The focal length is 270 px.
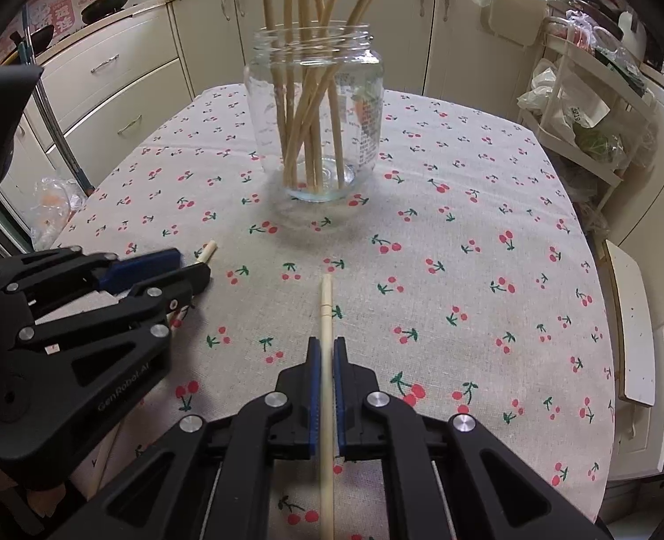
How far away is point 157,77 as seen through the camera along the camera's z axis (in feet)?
2.681

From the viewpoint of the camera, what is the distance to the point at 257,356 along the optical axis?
0.416 ft

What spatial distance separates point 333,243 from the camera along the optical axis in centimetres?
16.6

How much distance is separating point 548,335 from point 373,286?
11.7cm

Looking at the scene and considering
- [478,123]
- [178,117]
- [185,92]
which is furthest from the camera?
[185,92]

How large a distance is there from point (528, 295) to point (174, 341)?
21.5cm

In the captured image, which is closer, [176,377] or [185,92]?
[176,377]

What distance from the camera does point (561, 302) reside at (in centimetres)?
13.6

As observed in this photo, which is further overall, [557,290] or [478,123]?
[478,123]

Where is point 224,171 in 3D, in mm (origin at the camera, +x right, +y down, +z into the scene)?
(-92, -86, 214)

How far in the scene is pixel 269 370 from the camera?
12.3 cm

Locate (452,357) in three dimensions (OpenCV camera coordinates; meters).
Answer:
(0.061, 0.044, 0.123)

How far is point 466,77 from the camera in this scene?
0.647 metres

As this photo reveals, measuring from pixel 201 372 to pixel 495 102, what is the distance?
3.358 ft

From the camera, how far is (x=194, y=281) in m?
0.136

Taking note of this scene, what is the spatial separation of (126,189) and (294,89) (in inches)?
8.13

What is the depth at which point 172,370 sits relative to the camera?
120 millimetres
